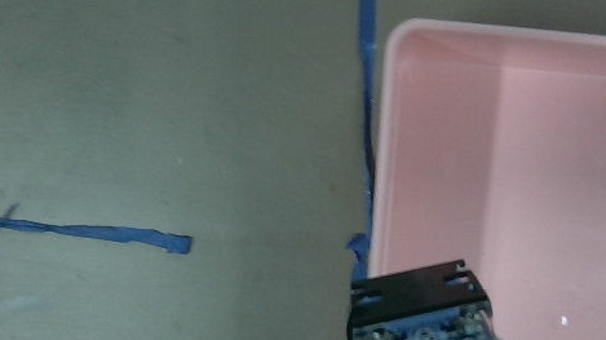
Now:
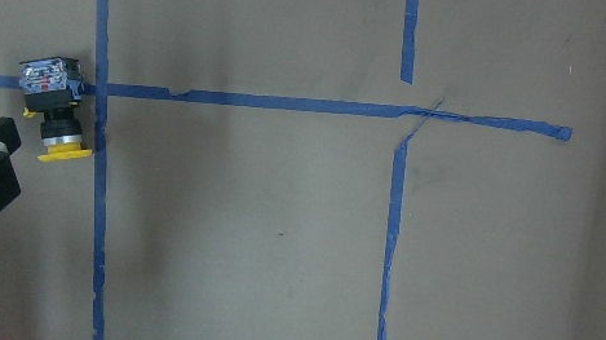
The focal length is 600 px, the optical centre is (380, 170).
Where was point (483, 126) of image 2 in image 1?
[75, 236]
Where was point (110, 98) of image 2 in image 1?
out of view
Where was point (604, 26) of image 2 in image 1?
[217, 103]
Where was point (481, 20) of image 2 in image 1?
[53, 99]
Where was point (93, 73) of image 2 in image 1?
out of view
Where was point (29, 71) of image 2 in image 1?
out of view
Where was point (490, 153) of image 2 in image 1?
[88, 271]
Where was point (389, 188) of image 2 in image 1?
out of view
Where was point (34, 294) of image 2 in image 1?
out of view
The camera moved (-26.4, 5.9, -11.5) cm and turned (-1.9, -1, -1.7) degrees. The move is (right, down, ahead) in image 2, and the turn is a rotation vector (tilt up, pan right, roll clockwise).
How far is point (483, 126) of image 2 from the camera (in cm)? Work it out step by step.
In image 1: (75, 236)
Lens distortion: small
Corrected for the turn = (75, 236) rotated by (1.9, 1, 1.7) degrees = (87, 207)
Shift in x = 87 - 483 = -396 px
Pixels from centre = 87 - 380 = -293 px
Depth = (focal length · move right - pixels from centre · move ahead) / shift = (600 · (-26.4) - (-293) · (-11.5)) / (-396) = (-15840 - 3369.5) / (-396) = -19209.5 / (-396) = 48.5 cm
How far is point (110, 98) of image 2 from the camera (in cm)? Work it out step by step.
In image 1: out of view, so can't triangulate
Estimated depth ≈ 48.5 cm
